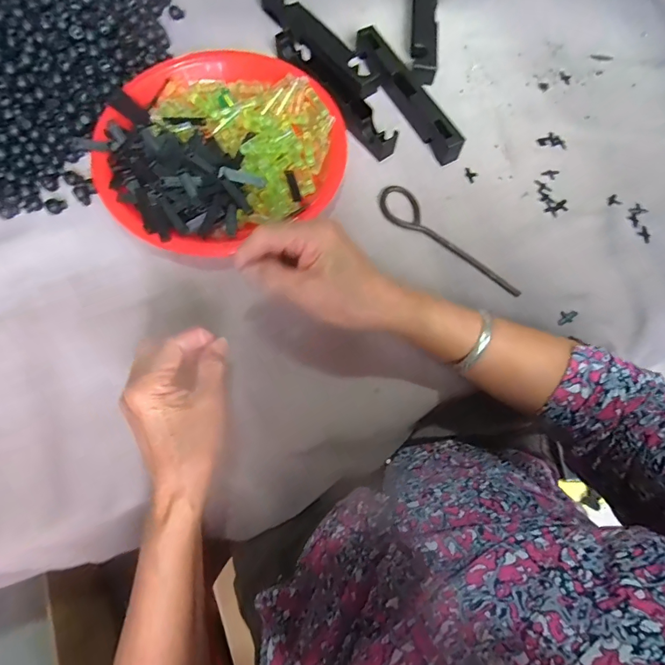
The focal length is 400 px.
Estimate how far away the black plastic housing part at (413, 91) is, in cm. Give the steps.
Edges: (359, 30), (457, 158)
Physical size ~ 18.5 cm
Apparent size = sqrt((457 - 359)**2 + (158 - 30)**2) = 161 px
Distance = focal length * physical size / apparent size = 400 * 18.5 / 161 = 46.0 cm
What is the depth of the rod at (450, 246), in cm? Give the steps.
Edges: (391, 185), (515, 297)
Physical size ~ 17.5 cm
Apparent size = sqrt((515 - 391)**2 + (297 - 185)**2) = 167 px
Distance = focal length * physical size / apparent size = 400 * 17.5 / 167 = 41.9 cm
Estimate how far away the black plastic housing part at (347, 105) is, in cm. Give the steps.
Edges: (276, 35), (393, 152)
Physical size ~ 19.0 cm
Apparent size = sqrt((393 - 276)**2 + (152 - 35)**2) = 165 px
Distance = focal length * physical size / apparent size = 400 * 19.0 / 165 = 46.1 cm
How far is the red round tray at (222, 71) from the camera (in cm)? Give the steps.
Edges: (90, 153), (348, 153)
Physical size ~ 27.7 cm
Apparent size = 348 - 90 = 258 px
Distance = focal length * physical size / apparent size = 400 * 27.7 / 258 = 42.9 cm
